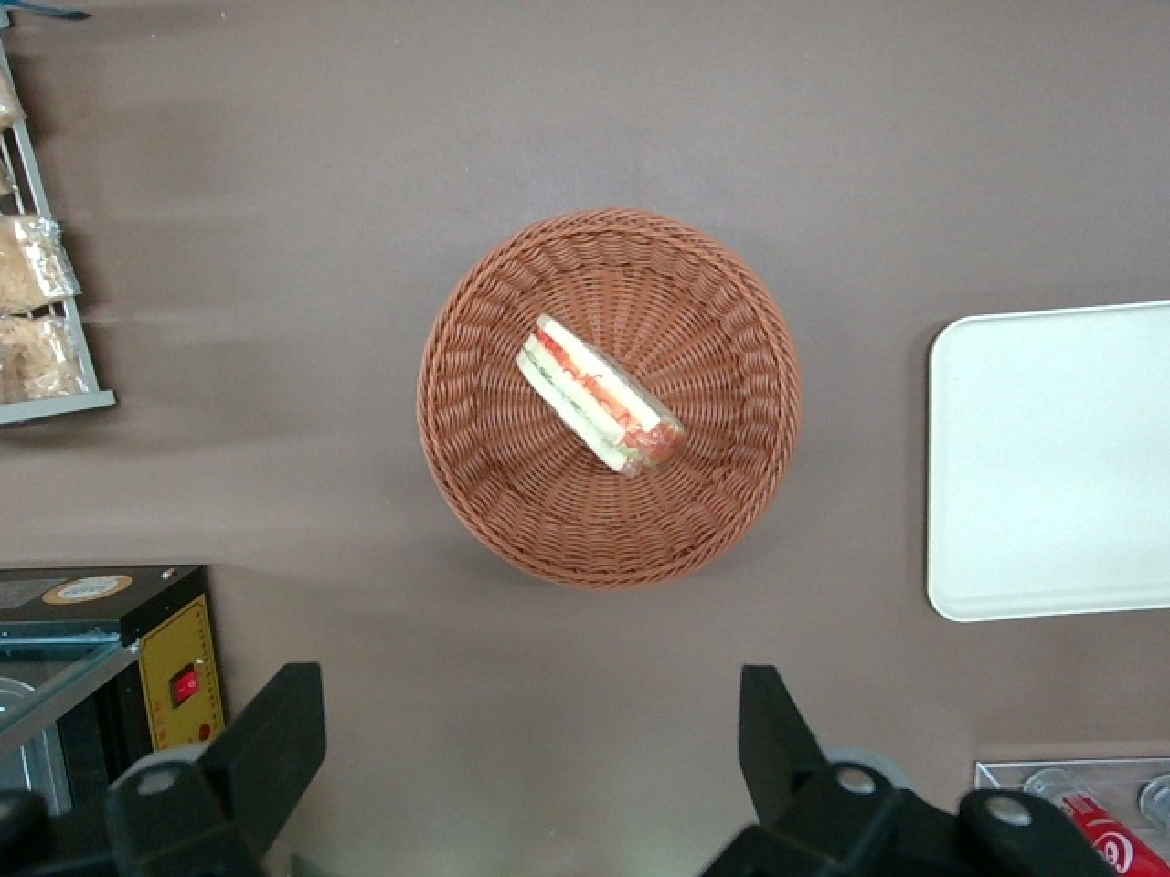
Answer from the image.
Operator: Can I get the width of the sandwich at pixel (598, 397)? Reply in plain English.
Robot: A gripper closing on the sandwich at pixel (598, 397) needs an opening of about 5.4 cm.
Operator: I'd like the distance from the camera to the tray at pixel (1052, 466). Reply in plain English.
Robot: Seen from the camera, the tray at pixel (1052, 466) lies at a depth of 60.0 cm.
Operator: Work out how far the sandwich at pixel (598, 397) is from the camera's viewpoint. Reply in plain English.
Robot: The depth at the sandwich at pixel (598, 397) is 49.1 cm.
